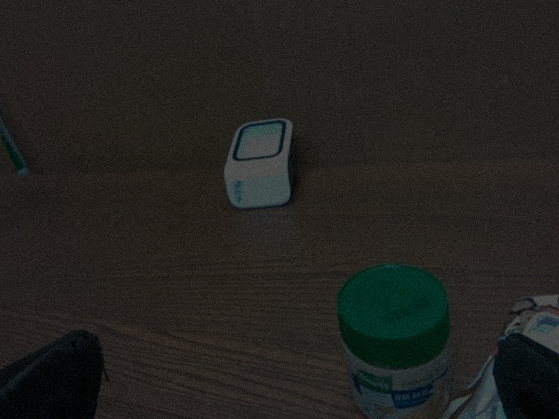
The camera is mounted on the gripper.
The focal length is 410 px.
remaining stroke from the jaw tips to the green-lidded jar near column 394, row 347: 9.8 cm
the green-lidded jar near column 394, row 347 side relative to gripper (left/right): right
